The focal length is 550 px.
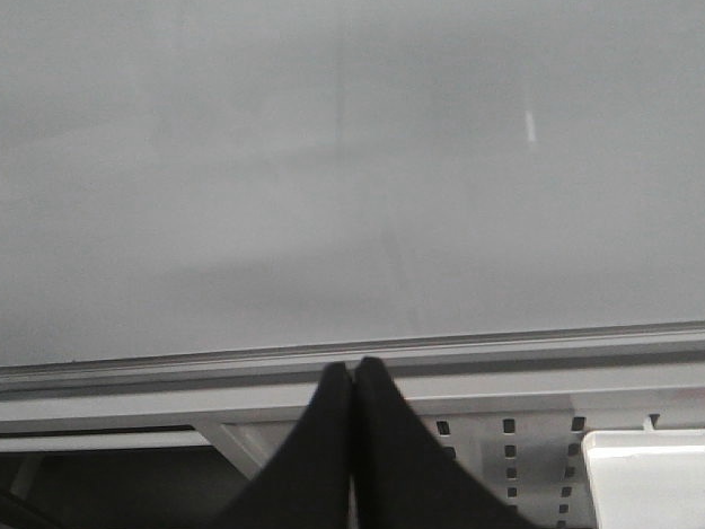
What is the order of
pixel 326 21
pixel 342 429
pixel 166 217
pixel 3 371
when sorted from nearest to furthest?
pixel 342 429 < pixel 326 21 < pixel 166 217 < pixel 3 371

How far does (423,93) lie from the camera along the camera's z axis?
193 millimetres

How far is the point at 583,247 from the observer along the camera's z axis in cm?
23.9

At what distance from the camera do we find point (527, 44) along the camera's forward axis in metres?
0.177

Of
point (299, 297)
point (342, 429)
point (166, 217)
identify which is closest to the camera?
point (342, 429)

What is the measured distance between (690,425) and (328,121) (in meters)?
0.283

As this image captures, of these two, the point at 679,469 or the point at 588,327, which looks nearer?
the point at 588,327

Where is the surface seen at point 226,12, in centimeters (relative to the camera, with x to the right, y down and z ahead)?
(-4.1, -8.1, 17.7)

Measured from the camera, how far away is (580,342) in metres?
0.246

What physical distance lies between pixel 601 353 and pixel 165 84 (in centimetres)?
21.3

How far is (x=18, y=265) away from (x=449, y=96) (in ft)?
0.688

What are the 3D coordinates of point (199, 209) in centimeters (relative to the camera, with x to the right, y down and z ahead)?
(-6.4, -2.3, 23.1)

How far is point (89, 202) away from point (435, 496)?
0.211 meters

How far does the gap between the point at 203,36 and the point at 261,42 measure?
0.75 inches

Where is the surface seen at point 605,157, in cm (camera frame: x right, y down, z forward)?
(9.5, -4.0, 20.7)

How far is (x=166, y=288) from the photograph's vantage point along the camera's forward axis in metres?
0.268

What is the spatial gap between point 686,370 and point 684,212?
9.3 centimetres

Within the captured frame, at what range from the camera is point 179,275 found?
26.1 centimetres

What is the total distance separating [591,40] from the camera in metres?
0.174

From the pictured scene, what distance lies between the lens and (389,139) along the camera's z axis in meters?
0.206

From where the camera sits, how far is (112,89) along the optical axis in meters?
0.199

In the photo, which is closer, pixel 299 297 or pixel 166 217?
pixel 166 217

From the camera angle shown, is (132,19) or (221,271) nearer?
(132,19)
